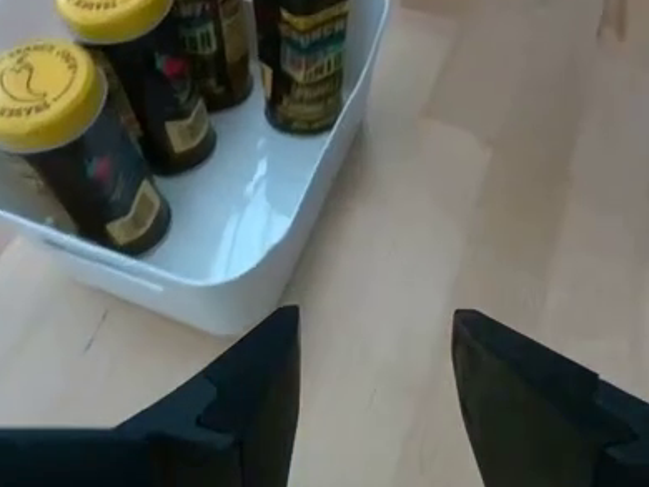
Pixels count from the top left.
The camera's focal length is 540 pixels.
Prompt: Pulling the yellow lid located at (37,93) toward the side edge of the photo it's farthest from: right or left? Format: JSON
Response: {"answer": "right"}

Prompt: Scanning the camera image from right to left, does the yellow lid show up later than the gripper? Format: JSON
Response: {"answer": "yes"}

